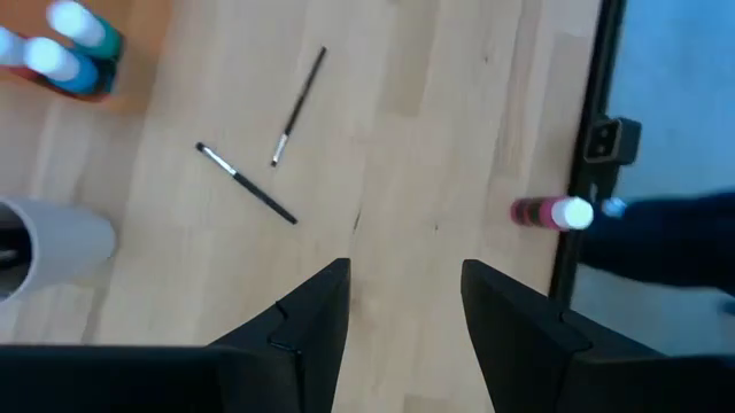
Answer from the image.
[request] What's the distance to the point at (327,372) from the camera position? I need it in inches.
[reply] Approx. 3.1 inches
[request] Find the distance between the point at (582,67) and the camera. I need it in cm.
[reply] Approx. 43.3 centimeters
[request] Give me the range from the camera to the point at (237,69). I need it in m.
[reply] Approx. 0.395 meters
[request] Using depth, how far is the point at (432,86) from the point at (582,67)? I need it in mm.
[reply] Approx. 184 millimeters
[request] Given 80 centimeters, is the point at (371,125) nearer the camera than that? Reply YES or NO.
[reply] YES
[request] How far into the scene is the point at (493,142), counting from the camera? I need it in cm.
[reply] Approx. 42.1 centimeters
